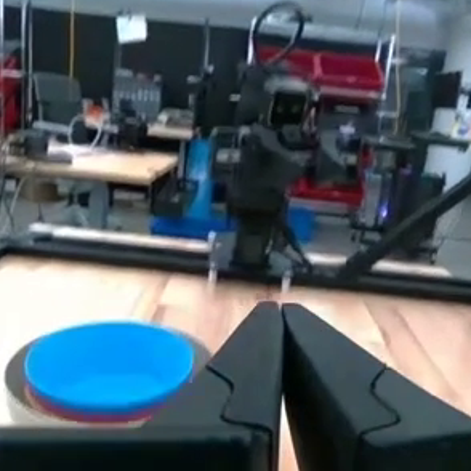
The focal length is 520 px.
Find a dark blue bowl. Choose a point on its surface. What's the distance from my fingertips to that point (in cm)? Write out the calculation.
Where the fingertips would meet: pixel (283, 330), depth ≈ 11.0 cm
Dark blue bowl: pixel (108, 369), depth ≈ 41.1 cm
Forward = object depth - fingertip depth = 41.1 - 11.0 = 30.1 cm
Right of the fingertips ≈ -11.1 cm
Down from the fingertips ≈ 8.4 cm
Straight-line distance = sqrt(forward^2 + right^2 + down^2) = sqrt(30.1^2 + (-11.1)^2 + 8.4^2) = 33.2 cm
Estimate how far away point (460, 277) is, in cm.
82.4
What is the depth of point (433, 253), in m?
3.749
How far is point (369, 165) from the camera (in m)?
3.866
